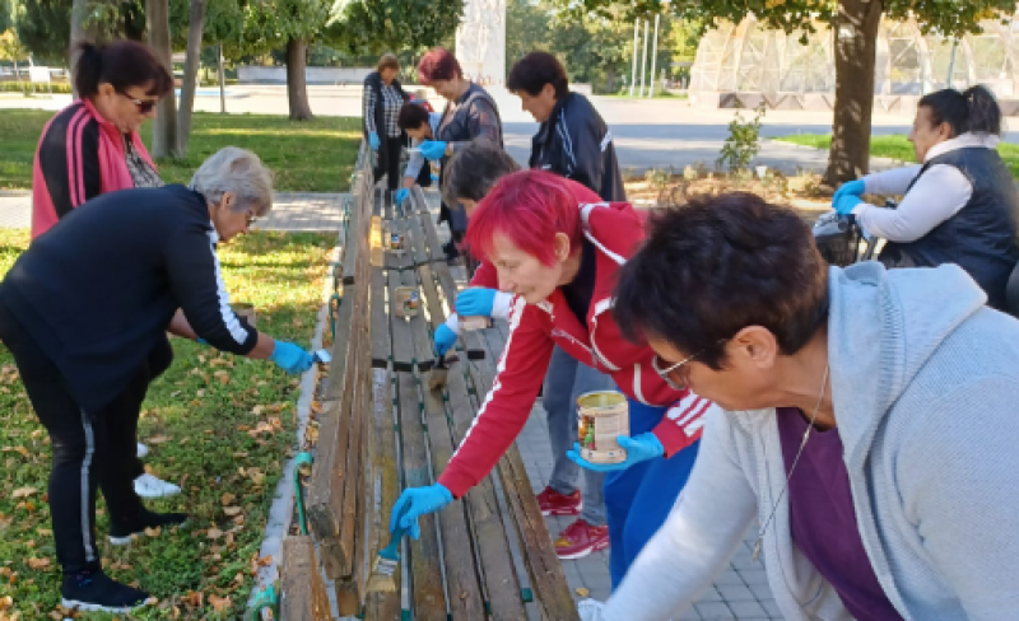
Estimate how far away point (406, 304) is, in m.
5.164
